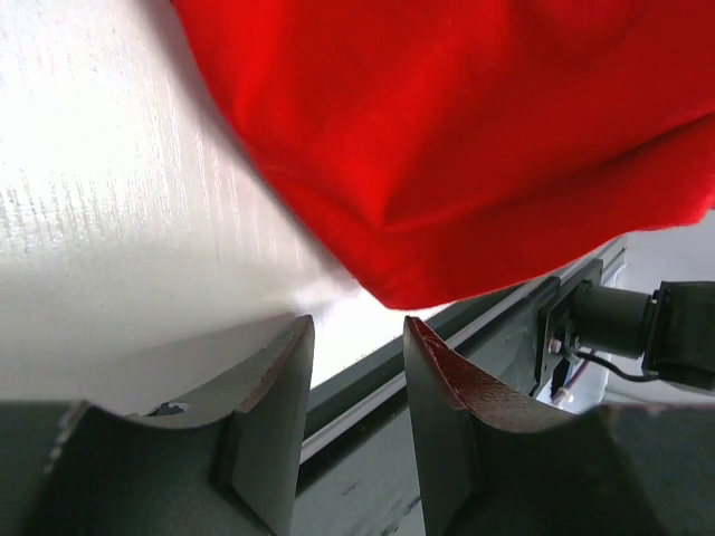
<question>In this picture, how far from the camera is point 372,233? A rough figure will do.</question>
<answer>139 mm</answer>
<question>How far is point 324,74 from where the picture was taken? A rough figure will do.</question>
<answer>110 mm</answer>
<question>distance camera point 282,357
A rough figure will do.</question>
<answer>102 mm</answer>
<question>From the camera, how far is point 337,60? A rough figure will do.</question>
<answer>108 mm</answer>
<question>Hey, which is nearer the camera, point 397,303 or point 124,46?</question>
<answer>Point 124,46</answer>
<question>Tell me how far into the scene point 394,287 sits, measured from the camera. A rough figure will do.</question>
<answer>147 mm</answer>
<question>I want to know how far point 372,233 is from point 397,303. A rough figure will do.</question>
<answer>26 mm</answer>
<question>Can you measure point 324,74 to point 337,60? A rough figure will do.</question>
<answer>5 mm</answer>
